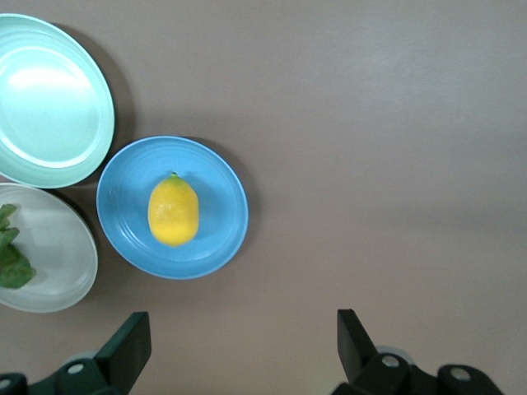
(1) Would the claim that the blue plate at (145,162) is smaller than the lemon be incorrect for the real objects?
Solution: yes
(2) Placing ten identical items end to end, which would make the longer row: ten of the lemon or the blue plate at (145,162)?
Solution: the blue plate
